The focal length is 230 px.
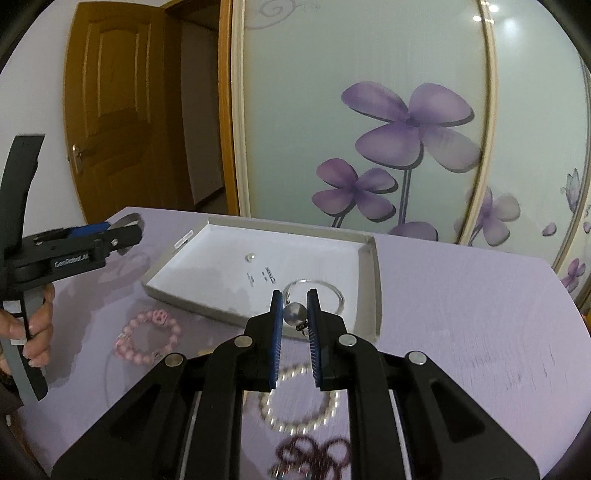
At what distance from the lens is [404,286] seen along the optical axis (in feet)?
0.926

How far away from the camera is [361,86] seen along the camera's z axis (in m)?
0.523

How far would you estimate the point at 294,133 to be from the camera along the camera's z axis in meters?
0.650

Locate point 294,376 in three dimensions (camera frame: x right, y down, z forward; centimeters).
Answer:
(0.0, 12.5, 18.3)

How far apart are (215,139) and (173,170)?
2.928 ft

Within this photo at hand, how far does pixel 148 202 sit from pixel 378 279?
5.304 feet

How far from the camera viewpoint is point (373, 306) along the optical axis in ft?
0.797

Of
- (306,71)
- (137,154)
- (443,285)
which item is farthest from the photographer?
(137,154)

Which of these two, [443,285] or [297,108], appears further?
[297,108]

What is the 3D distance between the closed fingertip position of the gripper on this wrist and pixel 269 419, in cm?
11.4

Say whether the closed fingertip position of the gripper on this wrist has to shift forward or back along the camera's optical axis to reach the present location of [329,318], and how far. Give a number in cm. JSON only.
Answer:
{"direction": "back", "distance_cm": 3.8}

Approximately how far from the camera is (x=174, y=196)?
5.379ft

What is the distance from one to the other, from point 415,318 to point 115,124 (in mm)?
1628

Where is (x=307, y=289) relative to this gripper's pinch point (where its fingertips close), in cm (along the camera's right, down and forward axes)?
(1.5, 2.6, 15.2)

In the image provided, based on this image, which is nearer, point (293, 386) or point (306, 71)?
point (293, 386)

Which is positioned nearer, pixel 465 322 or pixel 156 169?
pixel 465 322

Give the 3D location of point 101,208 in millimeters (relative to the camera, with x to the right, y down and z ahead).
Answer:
(-1151, -188, 981)

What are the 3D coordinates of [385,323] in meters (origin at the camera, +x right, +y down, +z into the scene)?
(0.103, 0.096, 0.233)

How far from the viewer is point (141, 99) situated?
104.8 cm

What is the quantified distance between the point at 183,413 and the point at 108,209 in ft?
4.911

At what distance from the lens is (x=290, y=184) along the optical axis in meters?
0.743

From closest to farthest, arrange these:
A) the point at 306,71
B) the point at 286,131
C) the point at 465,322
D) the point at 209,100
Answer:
the point at 465,322, the point at 306,71, the point at 286,131, the point at 209,100

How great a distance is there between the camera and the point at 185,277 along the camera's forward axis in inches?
11.59

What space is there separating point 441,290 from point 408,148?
1.594 feet

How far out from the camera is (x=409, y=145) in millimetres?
579

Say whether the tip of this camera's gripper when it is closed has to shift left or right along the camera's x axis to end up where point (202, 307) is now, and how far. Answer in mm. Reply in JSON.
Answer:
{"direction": "left", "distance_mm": 101}

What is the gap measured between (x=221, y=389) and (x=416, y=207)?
766 mm
